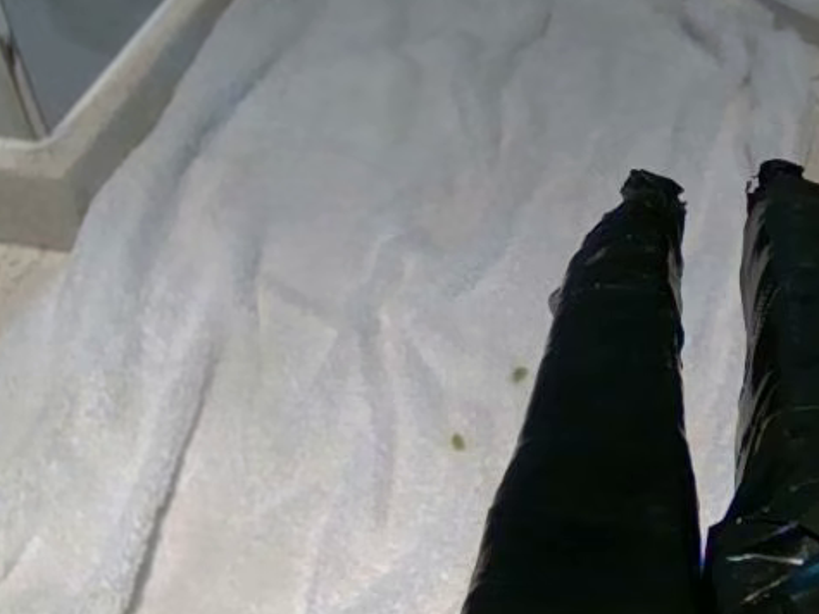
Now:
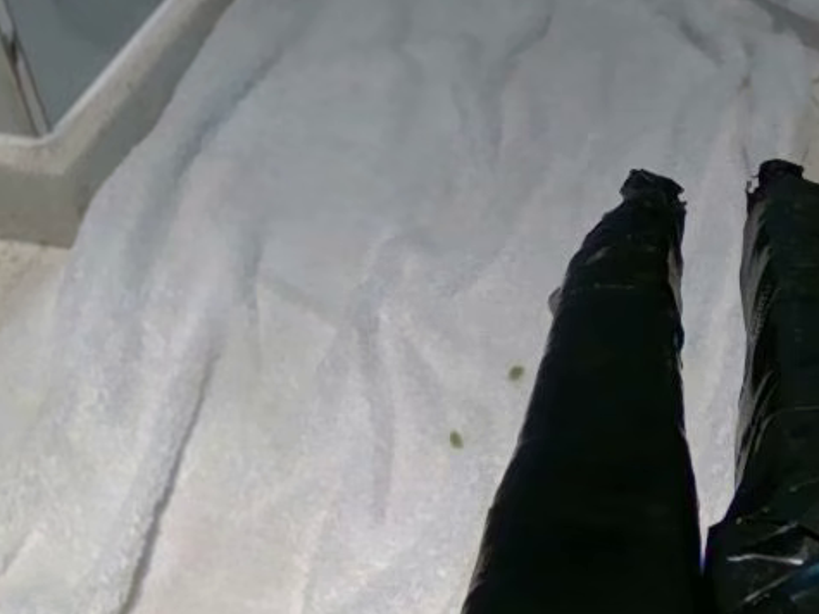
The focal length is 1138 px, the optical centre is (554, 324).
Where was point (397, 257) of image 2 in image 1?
[398, 259]
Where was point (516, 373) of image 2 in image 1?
[519, 374]
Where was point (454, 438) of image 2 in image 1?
[456, 441]
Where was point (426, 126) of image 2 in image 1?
[426, 127]
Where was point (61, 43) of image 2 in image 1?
[57, 46]
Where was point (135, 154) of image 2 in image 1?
[134, 157]
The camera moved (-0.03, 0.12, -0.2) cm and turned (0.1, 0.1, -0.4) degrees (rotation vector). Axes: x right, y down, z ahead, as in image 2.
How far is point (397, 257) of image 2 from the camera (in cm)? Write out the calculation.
Same point in image 1: (398, 259)
Lens distortion: small
Without the rotation = (398, 259) rotated by (-0.1, -0.1, 0.4) degrees = (396, 260)
Disparity in y = 260 − 257 = 3 px, too small to triangulate
Depth by eye ≈ 47.5 cm
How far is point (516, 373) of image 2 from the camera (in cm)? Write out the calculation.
Same point in image 1: (519, 374)
Lens distortion: small
Without the rotation = (519, 374) rotated by (-0.1, -0.1, 0.4) degrees = (517, 376)
Disparity in y = 376 − 373 = 3 px, too small to triangulate
Depth by eye ≈ 42.9 cm
